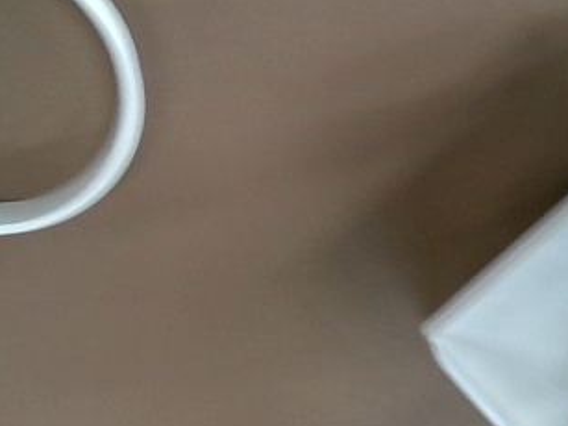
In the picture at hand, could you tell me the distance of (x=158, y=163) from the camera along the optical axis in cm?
44.6

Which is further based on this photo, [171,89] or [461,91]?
[461,91]

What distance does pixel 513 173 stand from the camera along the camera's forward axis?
513mm

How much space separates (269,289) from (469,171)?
0.163 m

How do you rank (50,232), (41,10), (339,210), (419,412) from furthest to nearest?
(419,412)
(339,210)
(50,232)
(41,10)

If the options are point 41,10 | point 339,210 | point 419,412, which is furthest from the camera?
point 419,412

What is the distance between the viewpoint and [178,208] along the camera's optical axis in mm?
462

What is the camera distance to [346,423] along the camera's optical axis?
59.0 centimetres

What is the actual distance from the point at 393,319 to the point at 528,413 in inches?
6.10

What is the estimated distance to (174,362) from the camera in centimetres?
51.7

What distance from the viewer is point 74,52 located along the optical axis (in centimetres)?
40.6

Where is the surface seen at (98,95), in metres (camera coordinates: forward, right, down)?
(0.419, -0.103, -0.065)

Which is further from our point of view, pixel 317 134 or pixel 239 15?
pixel 317 134

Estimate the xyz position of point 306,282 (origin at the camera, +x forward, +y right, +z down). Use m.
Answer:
(0.513, 0.016, 0.050)

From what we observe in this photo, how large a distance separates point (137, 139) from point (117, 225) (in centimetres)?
5.8

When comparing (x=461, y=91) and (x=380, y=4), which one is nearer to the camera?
(x=380, y=4)

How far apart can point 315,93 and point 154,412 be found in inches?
10.42

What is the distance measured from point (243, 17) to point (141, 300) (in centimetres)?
19.5

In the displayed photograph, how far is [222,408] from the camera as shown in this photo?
1.799ft

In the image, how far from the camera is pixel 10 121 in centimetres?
41.4

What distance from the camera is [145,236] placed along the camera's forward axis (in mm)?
465

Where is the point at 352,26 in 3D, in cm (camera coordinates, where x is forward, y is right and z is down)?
(43.6, 4.1, -10.8)

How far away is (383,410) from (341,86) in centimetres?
28.8
